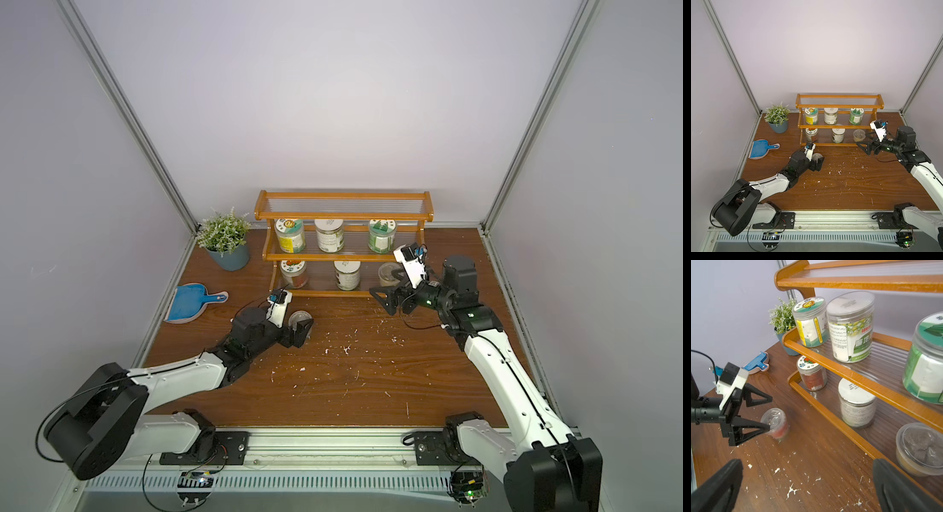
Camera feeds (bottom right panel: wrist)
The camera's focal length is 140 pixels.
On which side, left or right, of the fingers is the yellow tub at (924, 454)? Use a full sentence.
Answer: The yellow tub at (924, 454) is positioned to the gripper's right.
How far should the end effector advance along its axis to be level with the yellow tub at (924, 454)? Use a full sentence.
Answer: Projected onto the approach axis, the distance from the fingertips to the yellow tub at (924, 454) comes to 0.101 metres.
